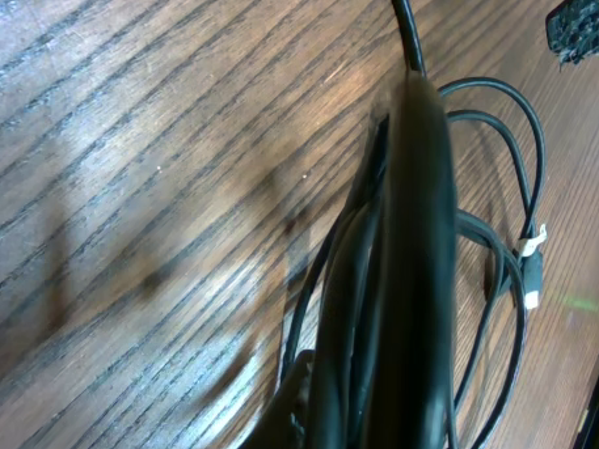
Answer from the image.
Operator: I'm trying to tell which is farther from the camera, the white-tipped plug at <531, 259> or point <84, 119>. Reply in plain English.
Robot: Of the white-tipped plug at <531, 259> and point <84, 119>, the camera is farther from the white-tipped plug at <531, 259>.
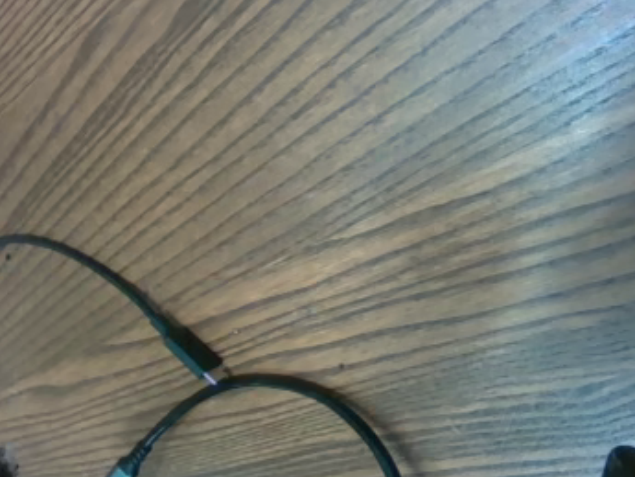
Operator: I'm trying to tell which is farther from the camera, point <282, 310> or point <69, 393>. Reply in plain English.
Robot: Of point <282, 310> and point <69, 393>, the camera is farther from point <69, 393>.
